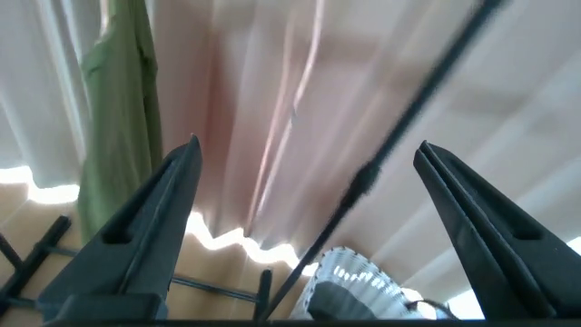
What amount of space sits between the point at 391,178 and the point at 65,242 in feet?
3.46

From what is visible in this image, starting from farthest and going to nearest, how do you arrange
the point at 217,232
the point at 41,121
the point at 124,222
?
the point at 217,232 > the point at 41,121 > the point at 124,222

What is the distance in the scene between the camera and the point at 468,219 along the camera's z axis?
0.376ft

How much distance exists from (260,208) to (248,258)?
0.730 feet

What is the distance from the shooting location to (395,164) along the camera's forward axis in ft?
2.70

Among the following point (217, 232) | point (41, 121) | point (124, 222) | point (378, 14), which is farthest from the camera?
point (217, 232)

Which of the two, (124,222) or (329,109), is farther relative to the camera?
(329,109)

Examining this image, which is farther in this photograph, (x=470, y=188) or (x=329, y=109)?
(x=329, y=109)

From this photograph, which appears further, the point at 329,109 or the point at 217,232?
the point at 217,232

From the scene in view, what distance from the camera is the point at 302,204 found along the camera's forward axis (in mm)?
973

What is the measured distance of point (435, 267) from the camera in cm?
110.4

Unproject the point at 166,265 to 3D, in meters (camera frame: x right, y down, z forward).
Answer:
(-0.046, 0.037, 0.110)

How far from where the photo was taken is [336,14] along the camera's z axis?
532 mm

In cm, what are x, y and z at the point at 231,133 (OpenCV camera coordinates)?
(-15.3, -8.3, 77.0)

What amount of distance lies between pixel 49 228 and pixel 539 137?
1.46m

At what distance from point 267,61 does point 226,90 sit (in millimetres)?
126

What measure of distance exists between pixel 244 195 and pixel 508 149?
758 mm

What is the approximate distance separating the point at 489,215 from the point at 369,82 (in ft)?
1.86

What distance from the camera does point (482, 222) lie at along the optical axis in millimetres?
108

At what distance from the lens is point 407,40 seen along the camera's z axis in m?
0.56

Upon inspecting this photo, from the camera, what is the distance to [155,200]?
11.1cm

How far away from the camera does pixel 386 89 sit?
644mm

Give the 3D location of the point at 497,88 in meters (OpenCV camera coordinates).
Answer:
(0.451, -0.169, 0.637)
